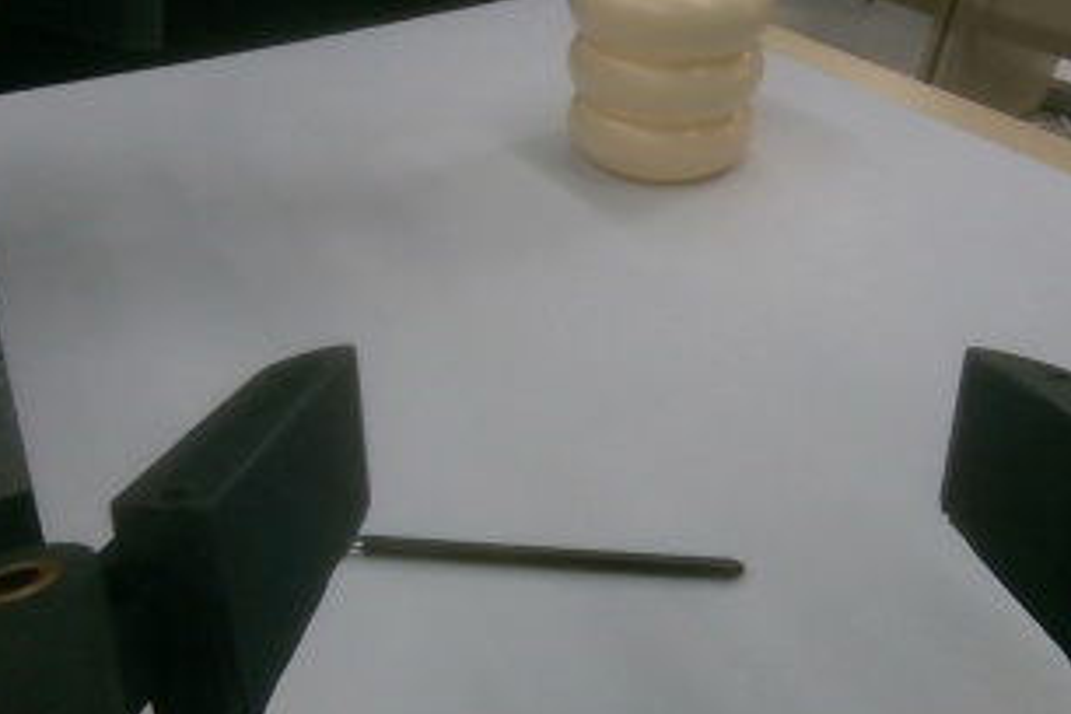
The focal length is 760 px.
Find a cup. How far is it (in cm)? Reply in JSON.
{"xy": [670, 61], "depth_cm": 35.5}
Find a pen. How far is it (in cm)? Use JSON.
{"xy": [544, 554], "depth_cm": 22.7}
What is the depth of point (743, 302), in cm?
32.7
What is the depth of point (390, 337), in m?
0.30
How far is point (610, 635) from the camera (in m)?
0.21
